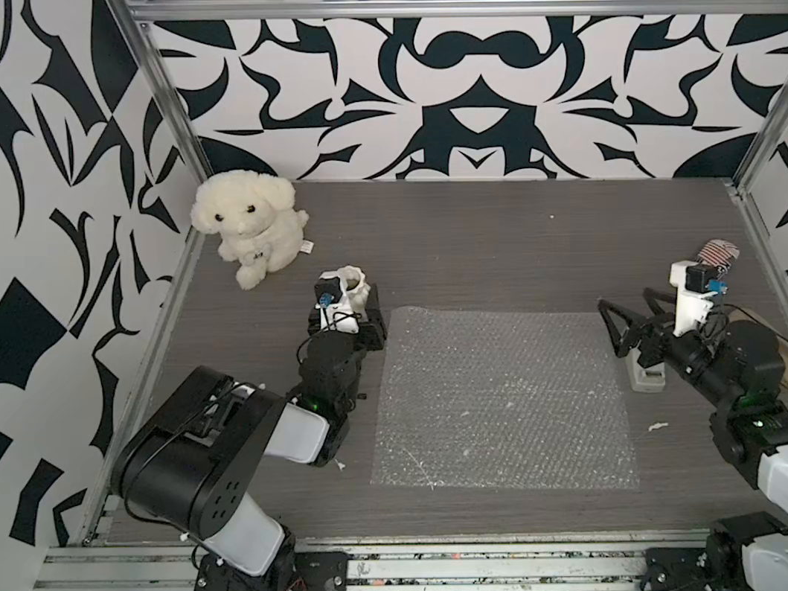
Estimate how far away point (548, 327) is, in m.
1.005
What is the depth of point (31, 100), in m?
0.753
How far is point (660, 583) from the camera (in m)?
0.752
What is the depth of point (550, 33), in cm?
101.0
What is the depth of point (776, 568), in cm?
60.2
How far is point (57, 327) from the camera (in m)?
0.820
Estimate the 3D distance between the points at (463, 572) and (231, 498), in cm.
42.9
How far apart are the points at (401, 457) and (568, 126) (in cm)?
71.8
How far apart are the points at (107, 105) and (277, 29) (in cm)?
30.5
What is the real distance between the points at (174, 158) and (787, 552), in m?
1.197
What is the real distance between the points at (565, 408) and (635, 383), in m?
0.124
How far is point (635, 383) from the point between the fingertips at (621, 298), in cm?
20.1
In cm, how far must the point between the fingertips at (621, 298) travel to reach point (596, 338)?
20.2
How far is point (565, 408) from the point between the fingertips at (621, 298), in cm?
22.2
